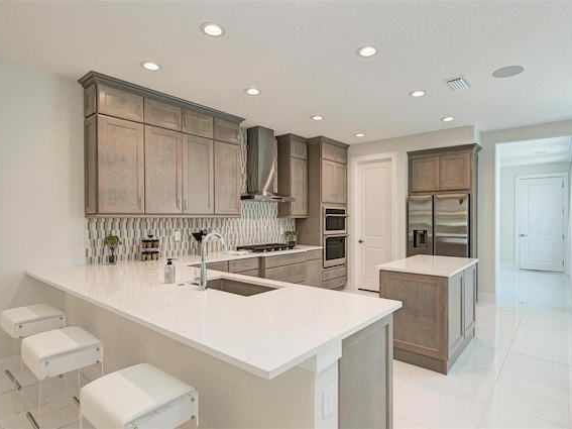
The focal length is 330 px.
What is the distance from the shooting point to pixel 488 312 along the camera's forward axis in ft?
15.2

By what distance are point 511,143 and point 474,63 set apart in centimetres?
329

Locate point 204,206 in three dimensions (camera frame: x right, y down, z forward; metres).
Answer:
(-1.00, -0.10, 4.07)

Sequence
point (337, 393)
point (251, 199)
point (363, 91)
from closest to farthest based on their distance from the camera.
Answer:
point (337, 393), point (363, 91), point (251, 199)

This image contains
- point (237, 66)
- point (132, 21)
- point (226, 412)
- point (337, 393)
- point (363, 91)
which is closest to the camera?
point (337, 393)

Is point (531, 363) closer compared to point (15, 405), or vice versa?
point (15, 405)

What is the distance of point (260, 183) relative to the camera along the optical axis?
4.96 m

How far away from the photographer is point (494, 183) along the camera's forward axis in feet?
16.7

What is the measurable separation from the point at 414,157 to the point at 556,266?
5.32m

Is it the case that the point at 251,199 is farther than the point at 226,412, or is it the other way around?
the point at 251,199

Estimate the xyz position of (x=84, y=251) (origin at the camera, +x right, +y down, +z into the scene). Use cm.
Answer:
(-200, 37, 333)

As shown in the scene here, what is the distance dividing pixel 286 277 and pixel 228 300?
9.31 feet

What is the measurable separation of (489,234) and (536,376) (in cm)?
274

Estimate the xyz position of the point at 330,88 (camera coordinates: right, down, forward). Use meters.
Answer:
(0.46, -1.32, 3.44)

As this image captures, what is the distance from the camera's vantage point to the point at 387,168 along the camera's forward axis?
5823mm

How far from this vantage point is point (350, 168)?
6169mm

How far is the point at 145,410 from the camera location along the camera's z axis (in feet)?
4.38

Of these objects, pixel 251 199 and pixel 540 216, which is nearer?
pixel 251 199

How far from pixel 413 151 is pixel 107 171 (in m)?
4.48

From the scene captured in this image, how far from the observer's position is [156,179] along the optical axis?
359cm

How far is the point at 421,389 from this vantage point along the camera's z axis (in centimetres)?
264

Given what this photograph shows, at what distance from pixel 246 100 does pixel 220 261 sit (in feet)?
6.12

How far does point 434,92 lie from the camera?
11.6 ft
